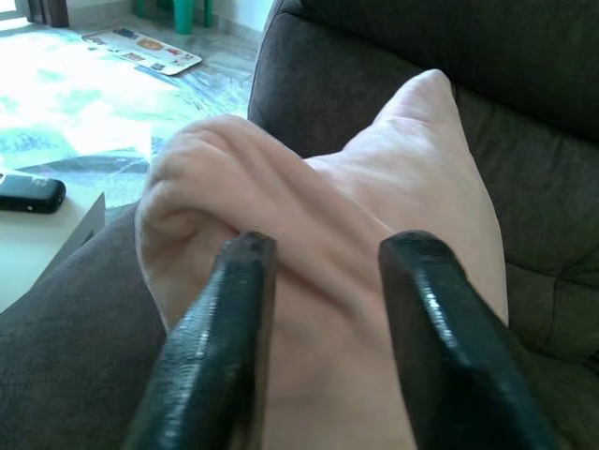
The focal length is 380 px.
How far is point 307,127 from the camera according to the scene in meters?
0.529

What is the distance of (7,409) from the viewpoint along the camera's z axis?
9.21 inches

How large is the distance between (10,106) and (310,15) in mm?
1416

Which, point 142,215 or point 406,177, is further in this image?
point 406,177

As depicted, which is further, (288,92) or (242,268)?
(288,92)

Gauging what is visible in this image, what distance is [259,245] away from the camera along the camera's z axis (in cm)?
8.6

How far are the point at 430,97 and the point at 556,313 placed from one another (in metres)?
0.406

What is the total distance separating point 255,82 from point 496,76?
328 millimetres

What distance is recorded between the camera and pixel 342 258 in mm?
168

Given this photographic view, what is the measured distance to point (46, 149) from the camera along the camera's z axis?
128.6cm

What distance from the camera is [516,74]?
48.3cm

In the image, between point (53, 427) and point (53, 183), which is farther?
point (53, 183)

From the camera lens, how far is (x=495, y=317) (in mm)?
63

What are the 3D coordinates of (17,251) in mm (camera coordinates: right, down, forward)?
(-453, 47, 599)

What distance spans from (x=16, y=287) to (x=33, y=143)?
0.959 m

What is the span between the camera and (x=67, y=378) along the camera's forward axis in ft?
0.834

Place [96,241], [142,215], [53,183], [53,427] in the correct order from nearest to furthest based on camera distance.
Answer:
1. [142,215]
2. [53,427]
3. [96,241]
4. [53,183]

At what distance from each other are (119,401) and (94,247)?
16.4 centimetres

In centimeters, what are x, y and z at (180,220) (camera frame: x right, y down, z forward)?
(-5.0, 0.0, 15.3)

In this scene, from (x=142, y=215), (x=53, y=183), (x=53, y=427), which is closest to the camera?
(x=142, y=215)

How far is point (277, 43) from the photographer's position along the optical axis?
0.533m

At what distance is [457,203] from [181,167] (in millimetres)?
232

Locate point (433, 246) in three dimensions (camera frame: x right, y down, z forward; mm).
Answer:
(29, 5, 85)
